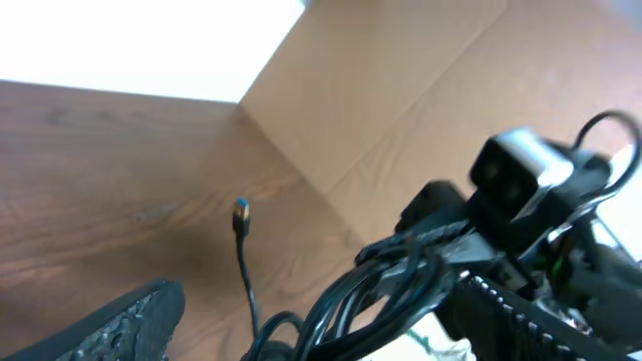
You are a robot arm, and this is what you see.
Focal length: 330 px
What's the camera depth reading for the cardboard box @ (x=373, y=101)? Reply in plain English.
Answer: That's 87.8 cm.
